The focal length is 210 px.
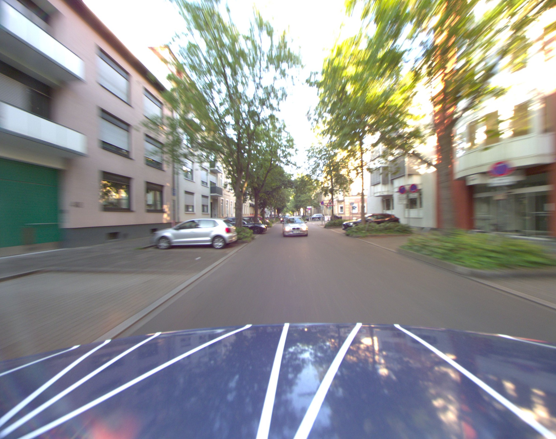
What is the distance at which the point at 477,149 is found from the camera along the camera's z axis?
1254 centimetres

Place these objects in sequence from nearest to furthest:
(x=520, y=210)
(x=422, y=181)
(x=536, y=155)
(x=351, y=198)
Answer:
(x=536, y=155) < (x=520, y=210) < (x=422, y=181) < (x=351, y=198)

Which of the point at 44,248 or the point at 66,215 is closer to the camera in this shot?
the point at 44,248

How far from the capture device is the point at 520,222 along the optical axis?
1254 cm

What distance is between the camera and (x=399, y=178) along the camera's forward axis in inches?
709

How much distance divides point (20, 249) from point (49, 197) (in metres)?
2.09

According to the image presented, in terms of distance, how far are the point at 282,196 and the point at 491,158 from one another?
30775mm

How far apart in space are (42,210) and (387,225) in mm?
17285

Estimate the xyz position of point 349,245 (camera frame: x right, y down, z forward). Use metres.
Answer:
(3.88, 1.36, 11.31)

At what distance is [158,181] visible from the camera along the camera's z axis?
49.6 feet

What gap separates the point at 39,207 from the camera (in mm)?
8383

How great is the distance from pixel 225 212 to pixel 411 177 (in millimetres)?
23243

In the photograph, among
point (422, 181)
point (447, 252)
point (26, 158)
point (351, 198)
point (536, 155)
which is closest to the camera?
point (447, 252)

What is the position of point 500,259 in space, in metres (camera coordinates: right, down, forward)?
(5.53, 0.99, 5.06)

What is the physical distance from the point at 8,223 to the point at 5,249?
2.80ft

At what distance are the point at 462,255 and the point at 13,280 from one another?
38.0 ft

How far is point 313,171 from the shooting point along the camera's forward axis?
21.6 m

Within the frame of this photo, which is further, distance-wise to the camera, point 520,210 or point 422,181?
point 422,181

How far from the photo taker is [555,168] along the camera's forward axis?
27.1 feet

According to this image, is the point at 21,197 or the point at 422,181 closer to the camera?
the point at 21,197

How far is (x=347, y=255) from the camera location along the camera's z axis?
8.45m

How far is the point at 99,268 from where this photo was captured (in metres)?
6.74

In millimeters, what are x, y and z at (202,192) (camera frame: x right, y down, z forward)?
(-7754, -2808, 22673)
